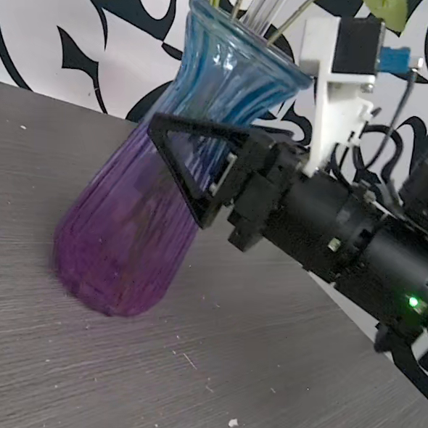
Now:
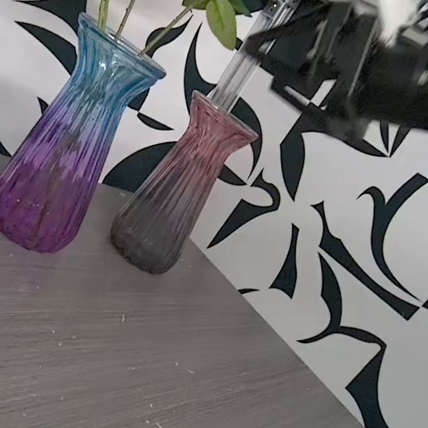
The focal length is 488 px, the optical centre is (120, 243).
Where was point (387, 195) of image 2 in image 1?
out of view
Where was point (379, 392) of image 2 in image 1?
hidden
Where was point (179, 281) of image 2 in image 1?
hidden
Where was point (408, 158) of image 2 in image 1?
out of view
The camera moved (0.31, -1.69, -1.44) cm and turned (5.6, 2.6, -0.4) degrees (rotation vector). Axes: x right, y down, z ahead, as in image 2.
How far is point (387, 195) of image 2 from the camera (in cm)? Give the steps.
In image 1: out of view, so can't triangulate
Depth by eye ≈ 73.2 cm
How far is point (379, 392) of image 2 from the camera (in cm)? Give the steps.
In image 1: hidden, so can't triangulate
Depth by eye ≈ 71.3 cm
